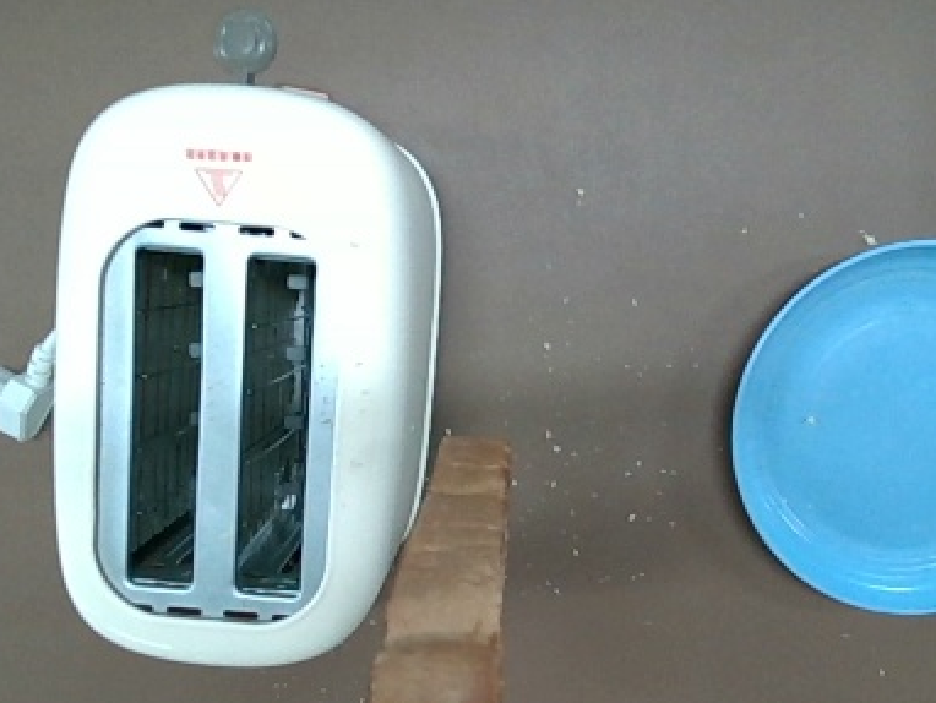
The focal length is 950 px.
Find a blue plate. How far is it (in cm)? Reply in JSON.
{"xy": [924, 405], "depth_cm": 50.6}
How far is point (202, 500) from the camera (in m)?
0.357
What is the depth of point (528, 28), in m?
0.486
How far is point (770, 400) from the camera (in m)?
0.501
